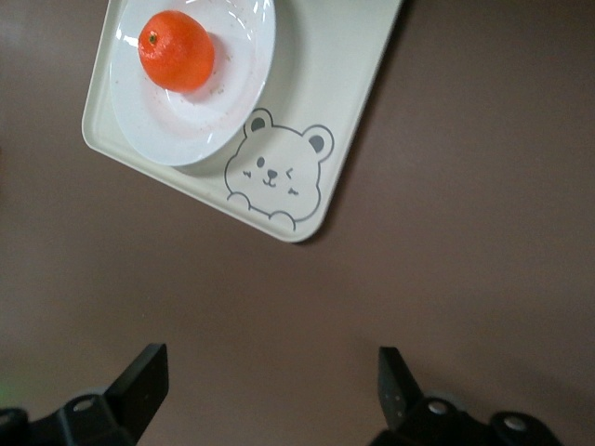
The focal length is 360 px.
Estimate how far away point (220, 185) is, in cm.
38.6
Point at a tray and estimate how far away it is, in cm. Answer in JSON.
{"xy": [271, 178], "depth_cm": 35.5}
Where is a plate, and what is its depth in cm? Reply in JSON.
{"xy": [174, 129], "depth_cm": 41.7}
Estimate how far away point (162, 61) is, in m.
0.347
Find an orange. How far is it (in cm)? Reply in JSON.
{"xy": [177, 51], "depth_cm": 34.4}
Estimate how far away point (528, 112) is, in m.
0.260
